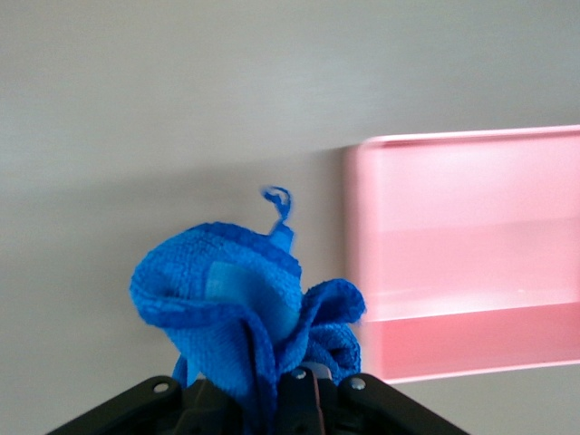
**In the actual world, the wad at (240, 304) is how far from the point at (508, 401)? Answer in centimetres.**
54.7

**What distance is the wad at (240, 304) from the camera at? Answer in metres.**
0.104

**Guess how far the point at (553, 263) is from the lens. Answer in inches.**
17.2

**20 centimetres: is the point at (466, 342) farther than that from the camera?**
Yes.

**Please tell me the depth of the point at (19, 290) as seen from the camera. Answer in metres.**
0.395

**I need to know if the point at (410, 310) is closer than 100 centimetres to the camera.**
Yes.

